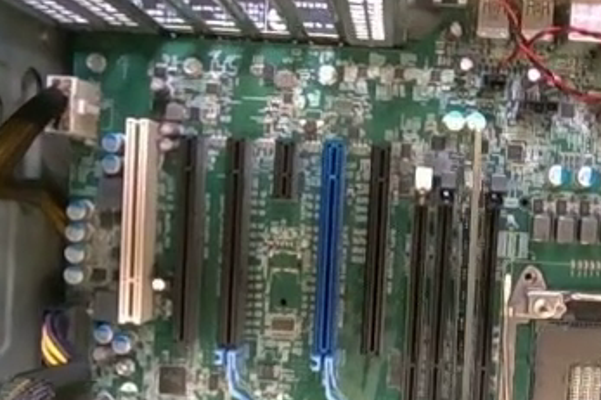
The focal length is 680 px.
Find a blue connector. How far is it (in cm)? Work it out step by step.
Location: (329, 219)
Endpoints: (328, 141), (328, 399)
Apparent size = 399 − 141 = 258 px
Actual size ≈ 10.7 cm
Distance from the camera = focal length × actual size / apparent size = 680 × 10.7 / 258 = 28.2 cm
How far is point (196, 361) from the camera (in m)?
0.296
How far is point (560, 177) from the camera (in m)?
0.287
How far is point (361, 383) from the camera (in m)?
0.297
